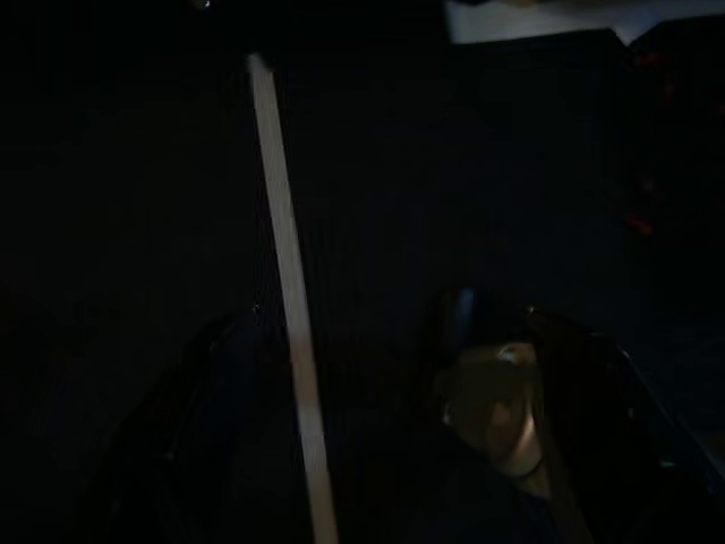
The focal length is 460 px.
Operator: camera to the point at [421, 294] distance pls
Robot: 66.0cm.
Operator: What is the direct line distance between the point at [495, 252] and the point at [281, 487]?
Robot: 44.4cm.
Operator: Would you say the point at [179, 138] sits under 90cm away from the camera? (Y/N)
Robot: Y.
